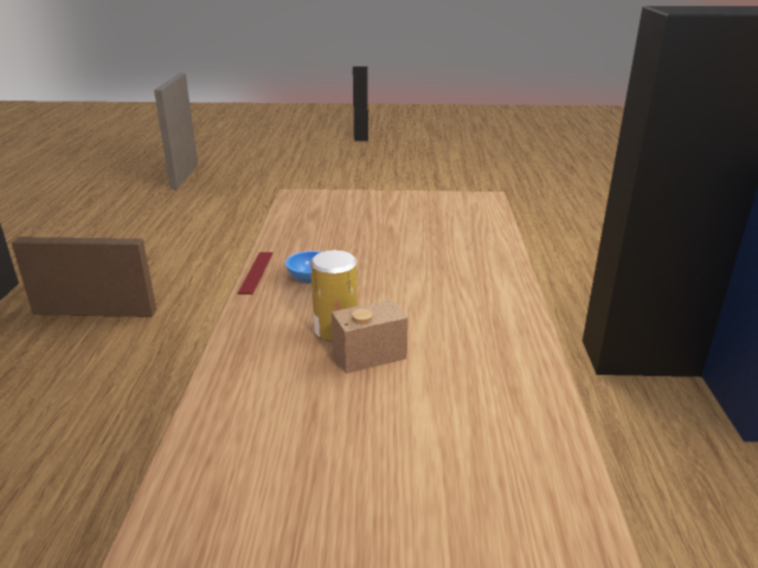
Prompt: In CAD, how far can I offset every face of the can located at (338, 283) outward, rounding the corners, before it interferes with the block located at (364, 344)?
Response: approximately 19 mm

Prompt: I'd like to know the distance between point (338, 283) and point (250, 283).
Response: approximately 258 mm

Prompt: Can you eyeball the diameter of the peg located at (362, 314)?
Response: approximately 27 mm

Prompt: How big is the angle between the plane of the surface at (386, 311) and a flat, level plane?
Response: approximately 0°

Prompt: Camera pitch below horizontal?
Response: approximately 29°

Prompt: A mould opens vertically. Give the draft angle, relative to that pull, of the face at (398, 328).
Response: approximately 0°

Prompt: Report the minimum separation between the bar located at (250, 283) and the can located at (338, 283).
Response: approximately 149 mm

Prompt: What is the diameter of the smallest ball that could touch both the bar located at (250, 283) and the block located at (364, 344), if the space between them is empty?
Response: approximately 221 mm

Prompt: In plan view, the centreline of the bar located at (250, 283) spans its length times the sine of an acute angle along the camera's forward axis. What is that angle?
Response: approximately 86°

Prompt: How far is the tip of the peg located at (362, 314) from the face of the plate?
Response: approximately 8 mm

